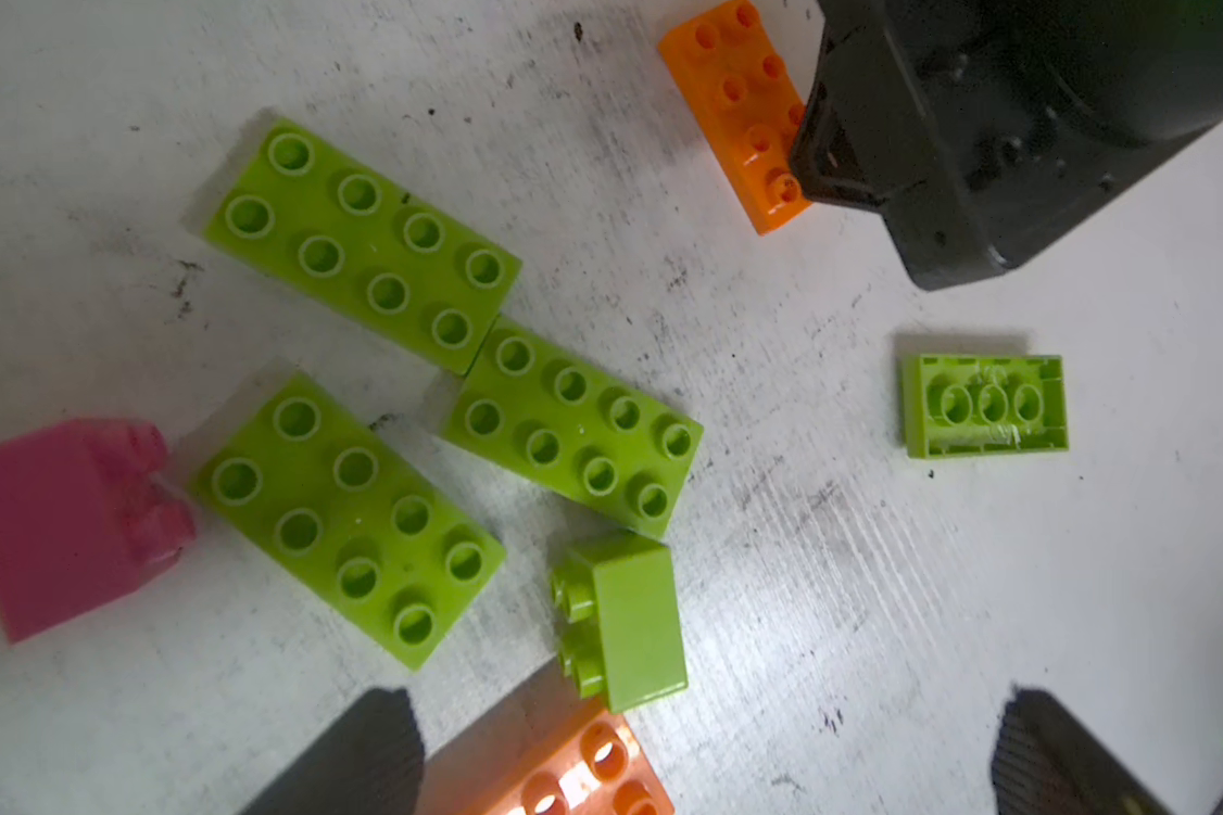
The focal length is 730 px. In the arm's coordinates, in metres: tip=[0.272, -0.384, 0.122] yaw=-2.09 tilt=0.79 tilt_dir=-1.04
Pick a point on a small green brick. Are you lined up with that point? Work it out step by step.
Small green brick: at (622, 619)
Where the gripper would land if lowered straight down: (528, 601)
Error right in the picture ≈ 0.014 m
Error up in the picture ≈ 0.000 m
Picture right, in the arm's axes = (cos(yaw), sin(yaw)) = (cos(-2.09), sin(-2.09)) = (-0.496, -0.868)
Picture up, in the arm's axes = (-sin(yaw), cos(yaw)) = (0.868, -0.496)
Move = error right · picture right + error up · picture up = 0.014 · (-0.496, -0.868) + 0.000 · (0.868, -0.496) = (-0.007, -0.012) m
Target = tip + move = (0.272, -0.384) + (-0.007, -0.012) = (0.265, -0.396) m
Distance to move = √((-0.007)² + (-0.012)²) = 0.014 m
Lined up (within 0.02 m)? 0.014 < 0.02, so yes
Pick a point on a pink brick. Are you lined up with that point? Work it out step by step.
Pink brick: at (65, 523)
Where the gripper would land if lowered straight down: (528, 601)
Error right in the picture ≈ -0.088 m
Error up in the picture ≈ 0.022 m
Picture right, in the arm's axes = (cos(yaw), sin(yaw)) = (cos(-2.09), sin(-2.09)) = (-0.496, -0.868)
Picture up, in the arm's axes = (-sin(yaw), cos(yaw)) = (0.868, -0.496)
Move = error right · picture right + error up · picture up = -0.088 · (-0.496, -0.868) + 0.022 · (0.868, -0.496) = (0.063, 0.065) m
Target = tip + move = (0.272, -0.384) + (0.063, 0.065) = (0.335, -0.319) m
Distance to move = √(0.063² + 0.065²) = 0.091 m
Lined up (within 0.02 m)? 0.091 ≥ 0.02, so no
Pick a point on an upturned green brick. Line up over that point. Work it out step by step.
Upturned green brick: at (984, 407)
Where the gripper would land if lowered straight down: (528, 601)
Error right in the picture ≈ 0.148 m
Error up in the picture ≈ 0.050 m
Picture right, in the arm's axes = (cos(yaw), sin(yaw)) = (cos(-2.09), sin(-2.09)) = (-0.496, -0.868)
Picture up, in the arm's axes = (-sin(yaw), cos(yaw)) = (0.868, -0.496)
Move = error right · picture right + error up · picture up = 0.148 · (-0.496, -0.868) + 0.050 · (0.868, -0.496) = (-0.030, -0.153) m
Target = tip + move = (0.272, -0.384) + (-0.030, -0.153) = (0.242, -0.537) m
Distance to move = √((-0.030)² + (-0.153)²) = 0.156 m
Already lined up (within 0.02 m)? 0.156 ≥ 0.02, so no
